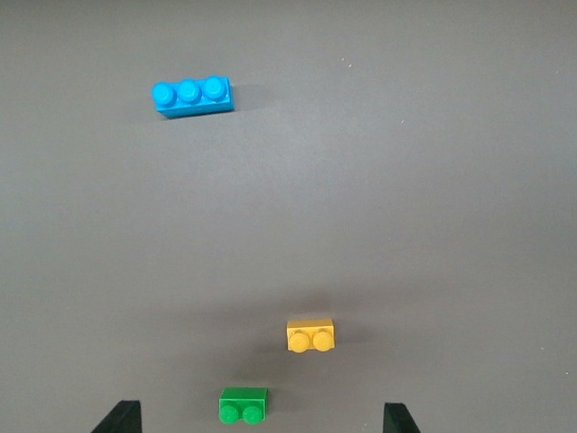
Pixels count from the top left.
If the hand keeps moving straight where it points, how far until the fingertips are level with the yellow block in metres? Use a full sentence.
The forward offset of the yellow block from the gripper's fingertips along the gripper's pointing direction is 0.389 meters.

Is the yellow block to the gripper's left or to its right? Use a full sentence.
Relative to the gripper, the yellow block is on the right.

